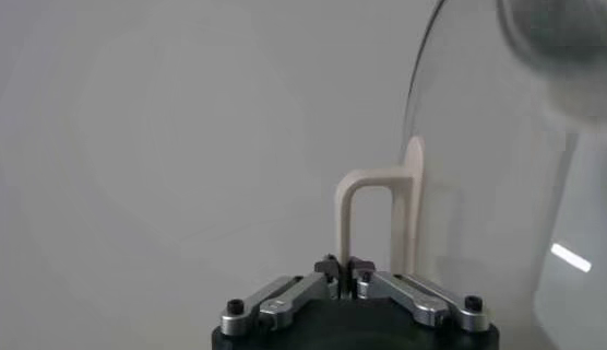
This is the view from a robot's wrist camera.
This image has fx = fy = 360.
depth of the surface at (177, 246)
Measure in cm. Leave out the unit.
63.6

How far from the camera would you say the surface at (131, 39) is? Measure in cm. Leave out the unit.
53.2

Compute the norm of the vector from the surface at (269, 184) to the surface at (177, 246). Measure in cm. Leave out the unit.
20.7

